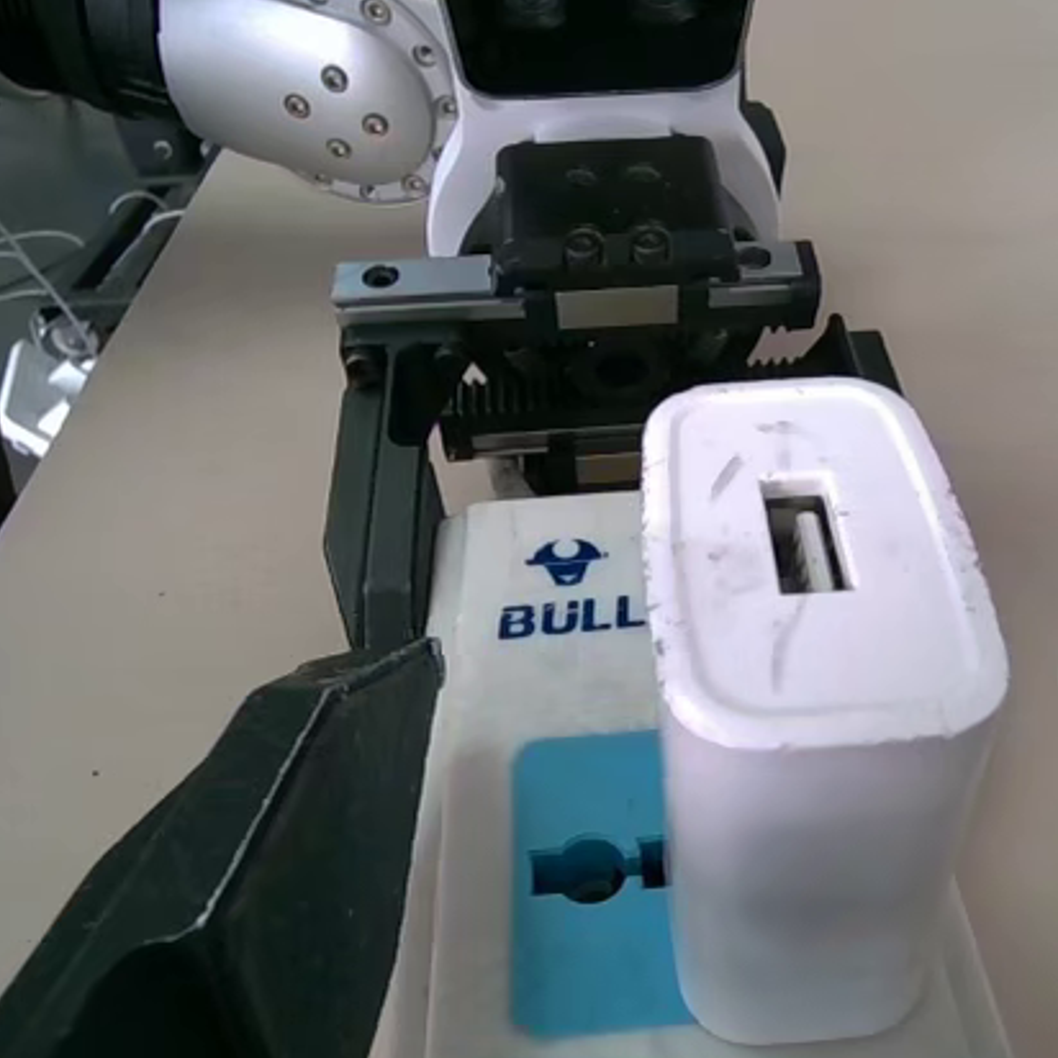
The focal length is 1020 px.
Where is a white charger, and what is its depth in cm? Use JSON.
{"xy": [823, 617], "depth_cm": 8.0}
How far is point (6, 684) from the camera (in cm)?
17.0
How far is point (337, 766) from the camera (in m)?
0.07
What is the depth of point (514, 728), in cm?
12.0
